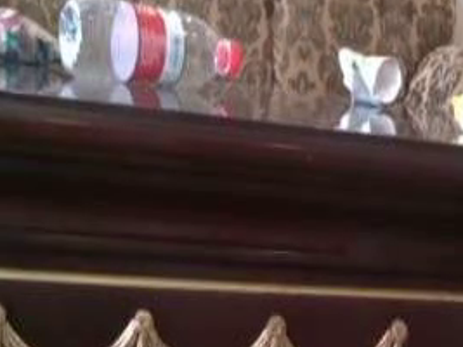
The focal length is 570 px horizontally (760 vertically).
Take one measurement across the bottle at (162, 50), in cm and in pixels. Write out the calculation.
Real size ~ 21.7 cm
Edges: (59, 33), (241, 64)
Size in the image = sqrt((241 - 59)**2 + (64 - 33)**2) = 185 px
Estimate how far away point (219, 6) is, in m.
2.206
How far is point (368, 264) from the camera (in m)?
0.492
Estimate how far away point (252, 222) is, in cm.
45.9
